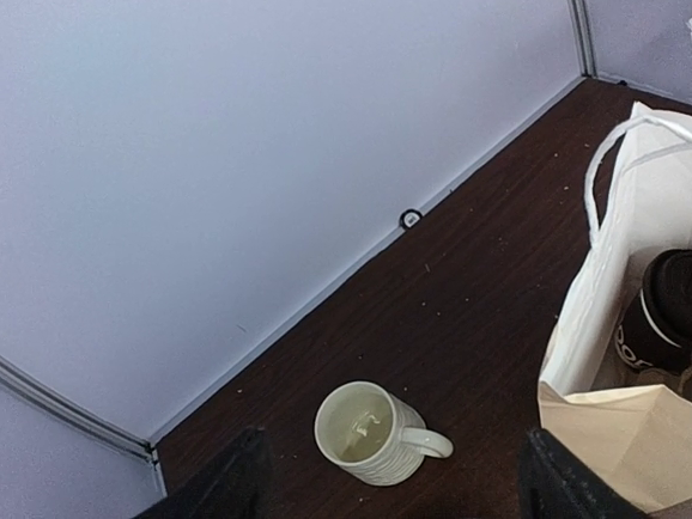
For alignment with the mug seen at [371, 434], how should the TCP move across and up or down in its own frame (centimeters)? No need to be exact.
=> Left 3 cm, then down 29 cm.
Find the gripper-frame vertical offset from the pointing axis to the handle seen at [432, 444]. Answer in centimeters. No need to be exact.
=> Down 22 cm.
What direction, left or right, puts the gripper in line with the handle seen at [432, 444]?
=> Right.
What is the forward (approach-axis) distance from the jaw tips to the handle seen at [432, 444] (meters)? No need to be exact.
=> 0.17 m.
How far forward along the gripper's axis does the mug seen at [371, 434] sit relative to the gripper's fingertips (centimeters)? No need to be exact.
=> 24 cm.
